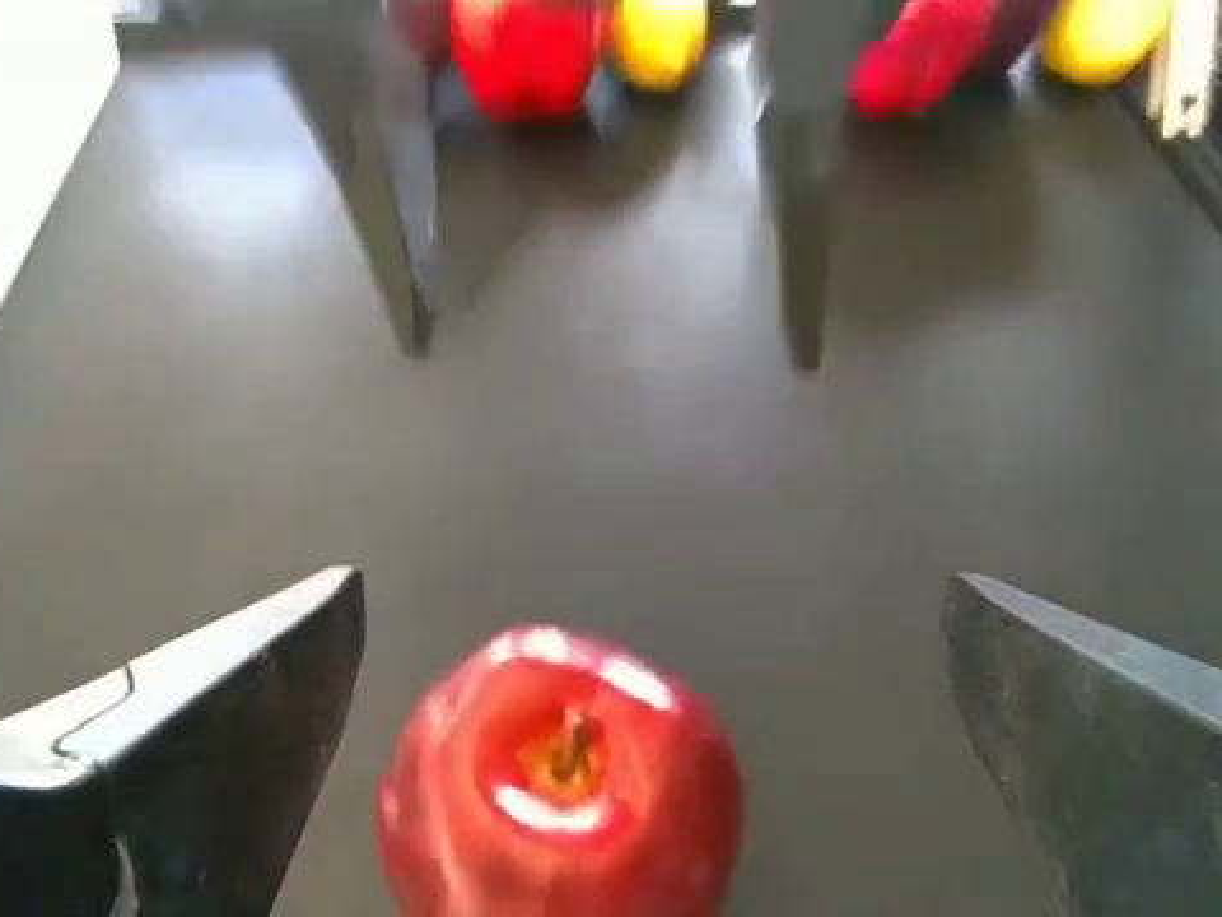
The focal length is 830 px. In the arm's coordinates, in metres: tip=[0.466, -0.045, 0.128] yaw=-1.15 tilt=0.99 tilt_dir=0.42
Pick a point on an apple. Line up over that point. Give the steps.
Apple: pixel (561, 767)
Going straight down, the gripper lands at: (637, 740)
Error right in the picture ≈ -0.014 m
Error up in the picture ≈ -0.005 m
Picture right, in the arm's axes = (cos(yaw), sin(yaw)) = (cos(-1.15), sin(-1.15)) = (0.408, -0.913)
Picture up, in the arm's axes = (-sin(yaw), cos(yaw)) = (0.913, 0.408)
Move = error right × picture right + error up × picture up = -0.014 × (0.408, -0.913) + (-0.005) × (0.913, 0.408) = (-0.010, 0.011) m
Goal = tip + move = (0.466, -0.045) + (-0.010, 0.011) = (0.456, -0.034) m
Length of the move = √((-0.010)² + 0.011²) = 0.015 m
Lined up before the move (within 0.02 m)? 0.015 < 0.02, so yes
